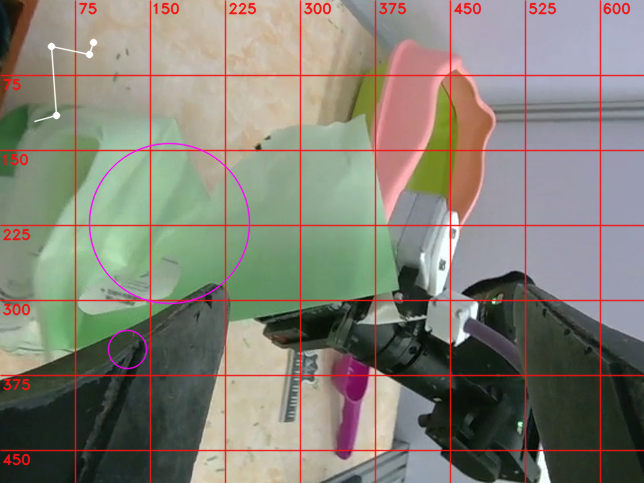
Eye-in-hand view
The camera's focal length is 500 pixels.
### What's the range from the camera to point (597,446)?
3.5 in

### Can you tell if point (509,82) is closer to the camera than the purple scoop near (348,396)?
Nope

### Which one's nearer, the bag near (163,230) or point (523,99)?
The bag near (163,230)

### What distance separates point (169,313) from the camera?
4.7 in

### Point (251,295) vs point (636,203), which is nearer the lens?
Point (251,295)

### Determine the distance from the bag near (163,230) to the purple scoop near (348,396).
22.7 in

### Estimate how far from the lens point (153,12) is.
18.1 in

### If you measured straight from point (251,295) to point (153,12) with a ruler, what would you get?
14.1 in

